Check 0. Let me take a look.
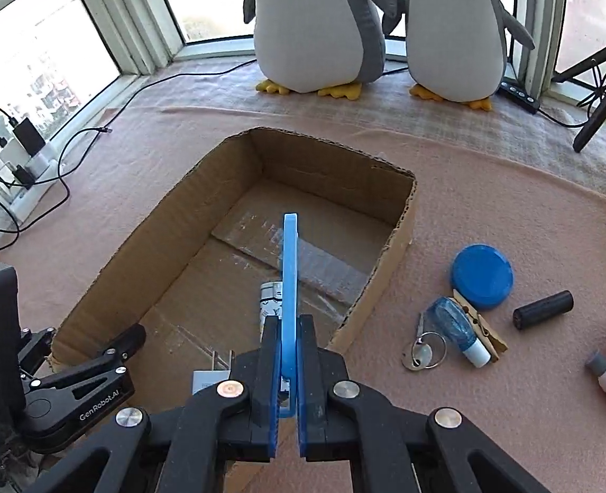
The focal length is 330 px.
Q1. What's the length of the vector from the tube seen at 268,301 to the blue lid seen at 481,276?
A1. 15.4 cm

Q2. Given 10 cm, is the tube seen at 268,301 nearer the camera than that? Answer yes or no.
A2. no

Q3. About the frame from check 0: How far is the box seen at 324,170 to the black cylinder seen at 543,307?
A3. 20.3 cm

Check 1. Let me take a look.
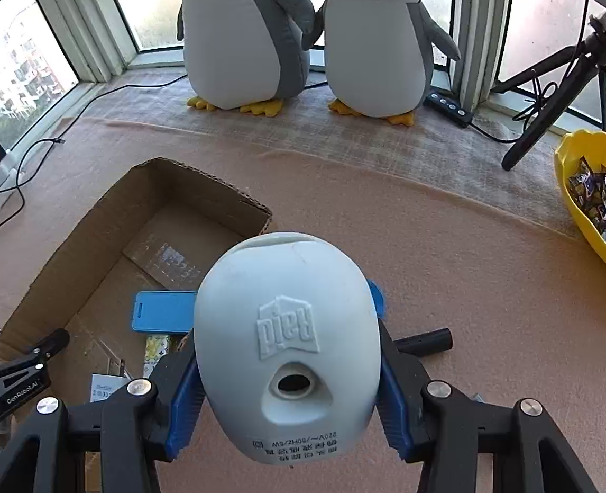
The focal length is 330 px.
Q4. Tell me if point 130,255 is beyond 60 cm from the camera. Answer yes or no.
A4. no

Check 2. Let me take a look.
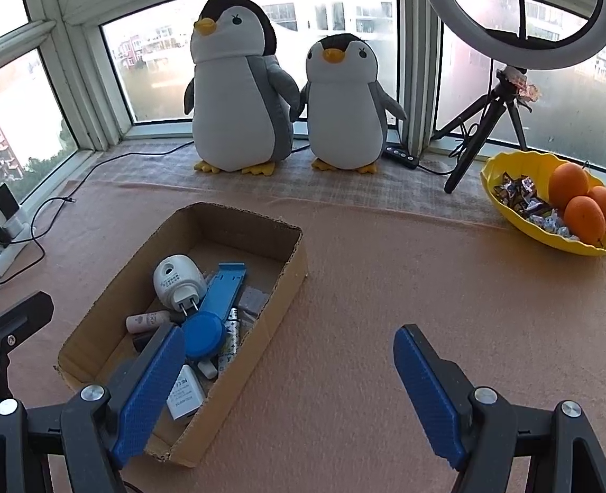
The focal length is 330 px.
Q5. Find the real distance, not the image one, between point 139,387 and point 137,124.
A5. 82.1 cm

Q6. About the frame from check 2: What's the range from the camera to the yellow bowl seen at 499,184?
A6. 41.8 cm

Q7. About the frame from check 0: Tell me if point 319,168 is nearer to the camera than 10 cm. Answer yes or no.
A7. no

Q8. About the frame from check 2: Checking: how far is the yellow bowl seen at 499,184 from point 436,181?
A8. 10.2 cm

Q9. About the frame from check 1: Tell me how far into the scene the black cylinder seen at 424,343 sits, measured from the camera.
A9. 21.0 cm

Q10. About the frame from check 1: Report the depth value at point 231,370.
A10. 7.9 cm

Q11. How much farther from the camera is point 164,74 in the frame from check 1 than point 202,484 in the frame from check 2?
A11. 30.1 cm

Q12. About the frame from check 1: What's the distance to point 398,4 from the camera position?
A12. 23.9 cm

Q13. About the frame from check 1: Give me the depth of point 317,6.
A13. 30.5 cm

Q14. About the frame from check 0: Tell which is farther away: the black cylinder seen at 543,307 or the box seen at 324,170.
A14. the box

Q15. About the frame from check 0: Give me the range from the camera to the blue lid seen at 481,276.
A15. 20.9 cm

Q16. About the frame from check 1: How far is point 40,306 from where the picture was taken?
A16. 23.3 cm

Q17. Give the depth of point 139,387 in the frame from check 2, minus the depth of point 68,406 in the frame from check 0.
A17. -5.6 cm

